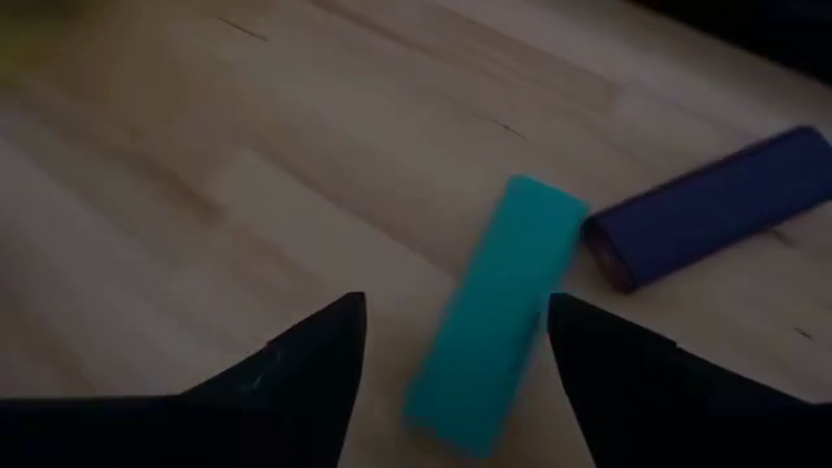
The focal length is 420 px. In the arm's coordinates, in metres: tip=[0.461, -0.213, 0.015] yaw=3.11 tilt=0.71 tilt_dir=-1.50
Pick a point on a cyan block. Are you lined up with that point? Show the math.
Cyan block: at (494, 312)
Going straight down, the gripper lands at: (460, 314)
Offset right in the image: about 0.010 m
Offset up in the image: about 0.000 m
Image right, in the arm's axes = (cos(yaw), sin(yaw)) = (cos(3.11), sin(3.11)) = (-1.000, 0.032)
Image up, in the arm's axes = (-sin(yaw), cos(yaw)) = (-0.032, -1.000)
Move = offset right * image right + offset up * image up = 0.010 * (-1.000, 0.032) + 0.000 * (-0.032, -1.000) = (-0.010, 0.000) m
Target = tip + move = (0.461, -0.213) + (-0.010, 0.000) = (0.451, -0.213) m
Distance to move = sqrt((-0.010)^2 + 0.000^2) = 0.010 m
Lined up (within 0.02 m)? 0.010 < 0.02, so yes
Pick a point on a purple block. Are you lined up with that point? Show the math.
Purple block: at (709, 207)
Going straight down, the gripper lands at: (460, 314)
Offset right in the image: about 0.074 m
Offset up in the image: about 0.030 m
Image right, in the arm's axes = (cos(yaw), sin(yaw)) = (cos(3.11), sin(3.11)) = (-1.000, 0.032)
Image up, in the arm's axes = (-sin(yaw), cos(yaw)) = (-0.032, -1.000)
Move = offset right * image right + offset up * image up = 0.074 * (-1.000, 0.032) + 0.030 * (-0.032, -1.000) = (-0.075, -0.028) m
Target = tip + move = (0.461, -0.213) + (-0.075, -0.028) = (0.386, -0.241) m
Distance to move = sqrt((-0.075)^2 + (-0.028)^2) = 0.080 m
Lined up (within 0.02 m)? 0.080 >= 0.02, so no
